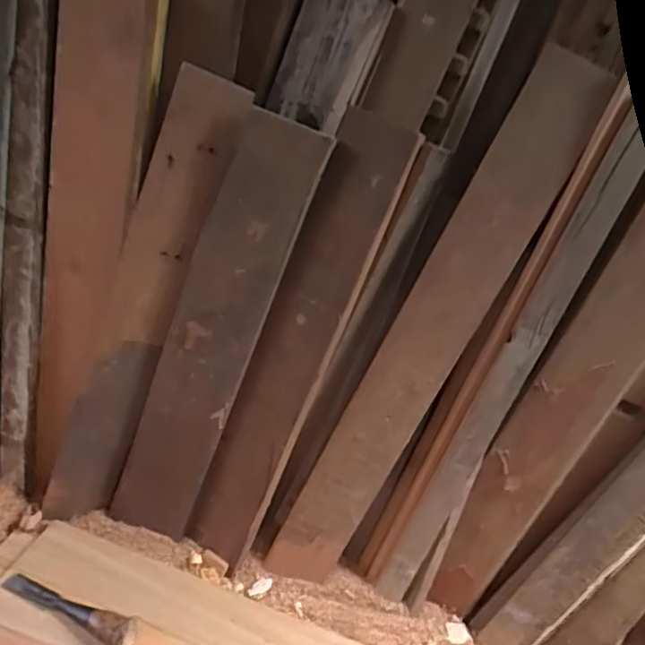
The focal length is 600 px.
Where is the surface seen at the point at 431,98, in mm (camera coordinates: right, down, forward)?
(147, -304, 807)

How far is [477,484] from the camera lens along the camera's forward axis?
0.977 m

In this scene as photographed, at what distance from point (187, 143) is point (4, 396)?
0.541 m

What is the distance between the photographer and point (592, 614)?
1.004m

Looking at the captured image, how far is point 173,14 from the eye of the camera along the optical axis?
0.809 m

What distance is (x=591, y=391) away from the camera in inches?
34.28

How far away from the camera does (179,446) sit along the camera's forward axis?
3.306 ft

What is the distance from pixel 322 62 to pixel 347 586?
85.1 cm

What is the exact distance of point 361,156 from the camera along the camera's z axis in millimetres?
802

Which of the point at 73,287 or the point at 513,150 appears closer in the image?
the point at 513,150

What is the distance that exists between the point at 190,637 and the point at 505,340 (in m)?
0.652

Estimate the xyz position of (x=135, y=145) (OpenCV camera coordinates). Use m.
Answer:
(-0.258, -0.244, 0.823)

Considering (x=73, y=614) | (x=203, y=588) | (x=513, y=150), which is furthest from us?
(x=203, y=588)

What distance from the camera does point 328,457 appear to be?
0.950 meters

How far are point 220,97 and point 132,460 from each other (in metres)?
0.620

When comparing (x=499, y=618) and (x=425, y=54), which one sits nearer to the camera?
(x=425, y=54)

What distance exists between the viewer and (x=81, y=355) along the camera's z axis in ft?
3.098

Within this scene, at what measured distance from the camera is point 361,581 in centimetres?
103.1

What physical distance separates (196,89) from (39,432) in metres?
0.633

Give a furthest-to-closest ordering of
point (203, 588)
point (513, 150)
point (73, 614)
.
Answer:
1. point (203, 588)
2. point (73, 614)
3. point (513, 150)

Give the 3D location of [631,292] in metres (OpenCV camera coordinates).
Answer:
(0.421, -0.041, 0.814)

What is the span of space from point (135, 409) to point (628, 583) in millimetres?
860
